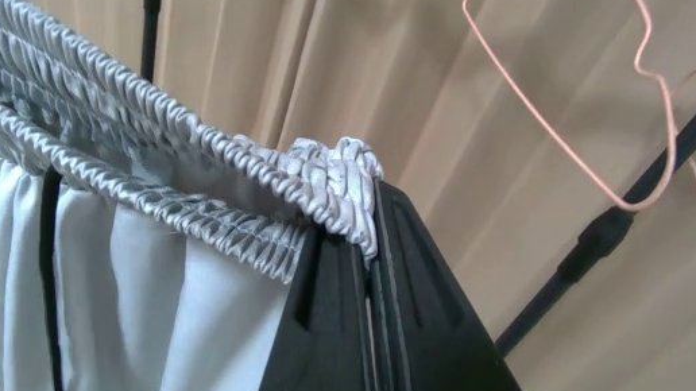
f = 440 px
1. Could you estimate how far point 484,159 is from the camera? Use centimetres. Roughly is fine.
75 cm
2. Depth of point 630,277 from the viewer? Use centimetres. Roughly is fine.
73 cm
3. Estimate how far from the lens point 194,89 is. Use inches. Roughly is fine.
40 in
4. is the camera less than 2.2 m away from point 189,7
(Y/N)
Y
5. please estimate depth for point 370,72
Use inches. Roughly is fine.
31 in
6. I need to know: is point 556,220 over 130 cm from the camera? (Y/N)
N
